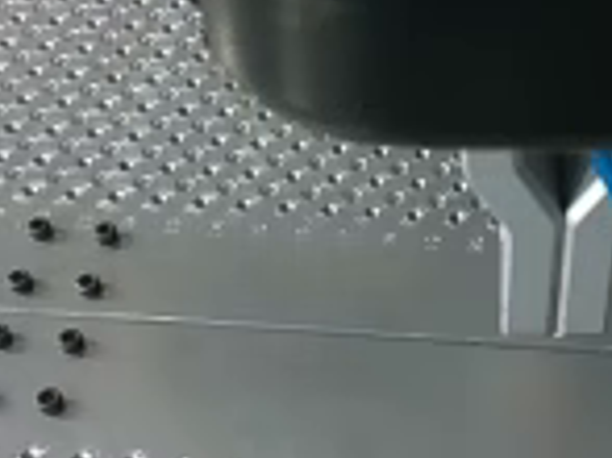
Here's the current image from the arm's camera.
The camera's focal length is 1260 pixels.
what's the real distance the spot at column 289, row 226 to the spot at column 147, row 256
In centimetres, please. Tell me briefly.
Close to 6.4 cm.
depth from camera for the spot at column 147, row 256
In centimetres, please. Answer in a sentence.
I'd estimate 58.1 cm.
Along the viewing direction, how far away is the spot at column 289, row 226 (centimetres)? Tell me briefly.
Somewhere near 58.7 cm.
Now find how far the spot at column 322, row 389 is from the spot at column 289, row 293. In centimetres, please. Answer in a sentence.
The distance is about 5.3 cm.
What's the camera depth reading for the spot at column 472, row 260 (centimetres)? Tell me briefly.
Estimated at 56.6 cm.
